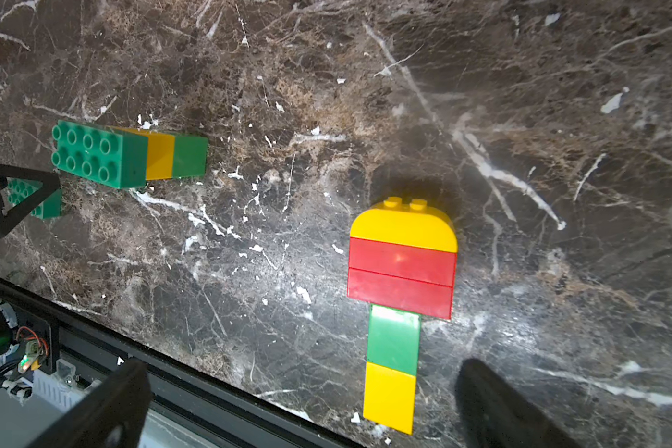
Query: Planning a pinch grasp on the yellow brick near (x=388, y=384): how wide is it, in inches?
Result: My estimate is 1.2 in.
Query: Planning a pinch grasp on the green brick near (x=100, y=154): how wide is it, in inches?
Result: My estimate is 1.3 in.
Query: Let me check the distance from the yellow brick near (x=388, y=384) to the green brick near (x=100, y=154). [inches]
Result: It comes to 9.0 in.
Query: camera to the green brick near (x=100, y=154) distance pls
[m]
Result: 0.202 m, roughly.
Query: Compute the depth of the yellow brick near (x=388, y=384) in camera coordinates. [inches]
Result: It's roughly 8.3 in from the lens.
